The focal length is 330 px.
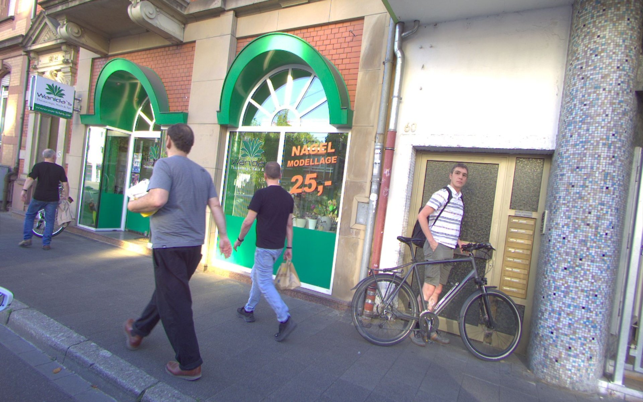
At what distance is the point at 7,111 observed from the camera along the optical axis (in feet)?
32.3

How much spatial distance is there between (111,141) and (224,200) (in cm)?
631

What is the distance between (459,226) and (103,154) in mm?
7373

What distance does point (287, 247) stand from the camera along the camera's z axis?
359cm

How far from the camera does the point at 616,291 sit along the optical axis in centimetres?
317

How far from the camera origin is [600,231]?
296 cm

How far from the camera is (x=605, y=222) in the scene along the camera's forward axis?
296 cm

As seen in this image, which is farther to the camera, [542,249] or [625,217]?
[542,249]

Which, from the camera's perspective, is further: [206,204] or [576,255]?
[576,255]

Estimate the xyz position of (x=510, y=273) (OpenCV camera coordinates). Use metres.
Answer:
(2.20, 0.72, 3.88)

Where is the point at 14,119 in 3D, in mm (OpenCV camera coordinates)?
(-9014, -2552, 9646)

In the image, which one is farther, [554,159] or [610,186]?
[554,159]

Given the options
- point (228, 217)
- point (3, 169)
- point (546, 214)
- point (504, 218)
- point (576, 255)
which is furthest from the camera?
point (3, 169)

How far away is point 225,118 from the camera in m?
5.34

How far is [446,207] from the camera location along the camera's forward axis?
368 cm

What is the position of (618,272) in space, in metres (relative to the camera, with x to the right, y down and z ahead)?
(2.81, 0.57, 3.15)

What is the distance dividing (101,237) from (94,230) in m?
0.46

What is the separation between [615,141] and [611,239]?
84cm

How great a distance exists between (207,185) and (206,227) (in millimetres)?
324

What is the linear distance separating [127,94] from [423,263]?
7162 millimetres

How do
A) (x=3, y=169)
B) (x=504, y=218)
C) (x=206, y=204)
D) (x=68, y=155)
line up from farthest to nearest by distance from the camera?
1. (x=3, y=169)
2. (x=68, y=155)
3. (x=504, y=218)
4. (x=206, y=204)

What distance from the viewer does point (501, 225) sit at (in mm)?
3906

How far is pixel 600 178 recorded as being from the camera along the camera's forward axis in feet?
9.76
